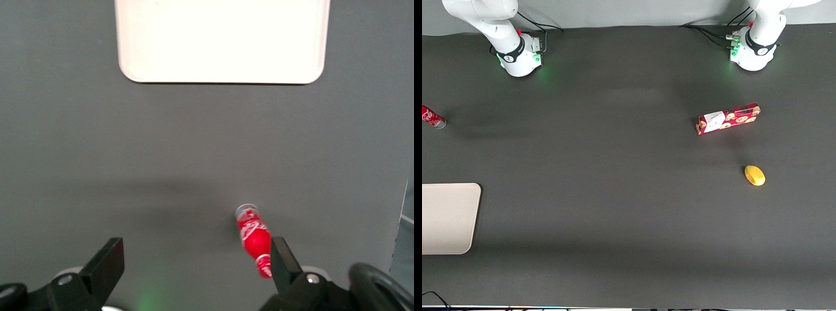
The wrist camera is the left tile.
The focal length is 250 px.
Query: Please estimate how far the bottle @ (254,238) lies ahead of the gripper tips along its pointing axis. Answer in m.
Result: 0.253
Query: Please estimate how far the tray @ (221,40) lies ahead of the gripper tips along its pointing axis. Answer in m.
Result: 0.326
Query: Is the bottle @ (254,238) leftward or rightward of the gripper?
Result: right
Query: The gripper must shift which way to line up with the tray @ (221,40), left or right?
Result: right
